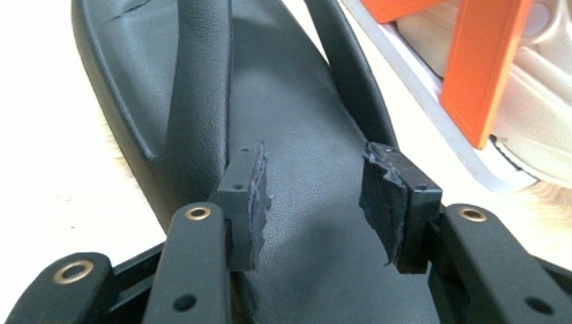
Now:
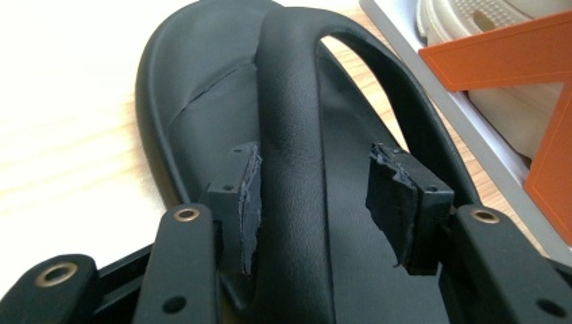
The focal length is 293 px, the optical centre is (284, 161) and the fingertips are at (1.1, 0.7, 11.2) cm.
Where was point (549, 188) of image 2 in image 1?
[457, 97]
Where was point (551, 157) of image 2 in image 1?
[456, 70]
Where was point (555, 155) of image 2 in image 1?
[459, 65]
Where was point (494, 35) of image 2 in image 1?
out of view
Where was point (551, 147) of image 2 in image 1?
[455, 61]
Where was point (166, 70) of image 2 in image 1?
out of view
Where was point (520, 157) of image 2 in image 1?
[439, 79]
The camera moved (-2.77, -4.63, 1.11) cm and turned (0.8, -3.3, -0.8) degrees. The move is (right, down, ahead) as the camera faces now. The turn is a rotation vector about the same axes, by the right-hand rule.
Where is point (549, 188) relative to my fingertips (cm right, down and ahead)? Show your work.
Match in image 1: (457, 97)
Lens distortion: small
With the camera's turn undone = (457, 97) rotated by (-0.8, 3.3, 0.8) degrees = (481, 102)
Disparity in y = 102 - 188 = -86 px
Pixels from centre = 102 - 161 = -59 px
Depth = (focal length * move down - pixels from centre * move ahead) / disparity = (293 * (-4.63) - (-59) * 1.11) / (-86) = (-1356.59 - (-65.49)) / (-86) = -1291.1 / (-86) = 15.0 cm
Right of the camera = (x - centre x) * depth / focal length = (549 - 284) * 15.0 / 293 = 13.6 cm
Down from the camera = (y - centre y) * depth / focal length = (188 - 161) * 15.0 / 293 = 1.4 cm
From the fingertips = (right, down, depth) - fingertips = (13.6, 1.4, 15.0) - (1.1, 0.7, 11.2) = (12.5, 0.7, 3.8) cm
Between the fingers? no
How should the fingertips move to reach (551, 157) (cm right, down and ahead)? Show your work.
Match in image 1: (456, 70)
Lens distortion: small
With the camera's turn undone = (456, 70) rotated by (-0.8, 3.3, 0.8) degrees = (480, 74)
Disparity in y = 74 - 157 = -83 px
Pixels from centre = 74 - 161 = -87 px
Depth = (focal length * move down - pixels from centre * move ahead) / disparity = (293 * (-4.63) - (-87) * 1.11) / (-83) = (-1356.59 - (-96.57)) / (-83) = -1260.02 / (-83) = 15.2 cm
Right of the camera = (x - centre x) * depth / focal length = (551 - 284) * 15.2 / 293 = 13.9 cm
Down from the camera = (y - centre y) * depth / focal length = (157 - 161) * 15.2 / 293 = -0.2 cm
From the fingertips = (right, down, depth) - fingertips = (13.9, -0.2, 15.2) - (1.1, 0.7, 11.2) = (12.8, -0.9, 4.0) cm
Between the fingers? no
